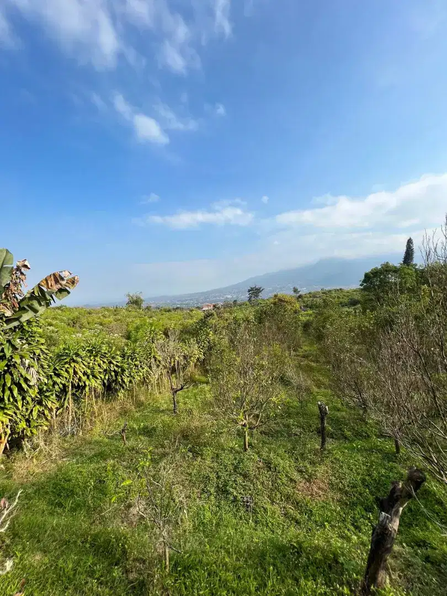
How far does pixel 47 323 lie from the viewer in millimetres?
14500

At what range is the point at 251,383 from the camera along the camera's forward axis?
25.5 ft

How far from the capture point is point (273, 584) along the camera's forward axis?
3.61m

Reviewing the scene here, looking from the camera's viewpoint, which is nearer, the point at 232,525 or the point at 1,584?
the point at 1,584

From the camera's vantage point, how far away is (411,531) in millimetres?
4891

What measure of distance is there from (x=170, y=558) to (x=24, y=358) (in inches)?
207

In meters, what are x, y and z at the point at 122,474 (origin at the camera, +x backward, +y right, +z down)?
(-6.20, -2.52, 4.42)

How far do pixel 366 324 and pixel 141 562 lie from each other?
1354cm

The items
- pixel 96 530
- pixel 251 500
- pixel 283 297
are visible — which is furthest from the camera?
pixel 283 297

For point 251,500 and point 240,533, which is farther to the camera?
point 251,500

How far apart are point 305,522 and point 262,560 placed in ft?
5.01

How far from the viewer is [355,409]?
10.8 metres

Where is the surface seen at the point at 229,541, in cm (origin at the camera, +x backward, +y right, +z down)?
(-446, 11, 438)

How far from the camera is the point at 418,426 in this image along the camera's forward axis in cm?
407

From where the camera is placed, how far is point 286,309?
21.0 m

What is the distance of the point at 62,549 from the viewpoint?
3.99 m

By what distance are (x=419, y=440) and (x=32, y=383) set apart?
8041 millimetres

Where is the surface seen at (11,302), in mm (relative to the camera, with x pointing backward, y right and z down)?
(-6504, -5564, 109)

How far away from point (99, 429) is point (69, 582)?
5.35m

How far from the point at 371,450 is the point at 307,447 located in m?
2.01

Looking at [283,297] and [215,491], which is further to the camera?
[283,297]

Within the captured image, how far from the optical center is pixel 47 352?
23.4ft

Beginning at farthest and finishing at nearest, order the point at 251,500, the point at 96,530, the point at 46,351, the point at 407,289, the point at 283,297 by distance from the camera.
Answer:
the point at 283,297 > the point at 407,289 > the point at 46,351 > the point at 251,500 > the point at 96,530
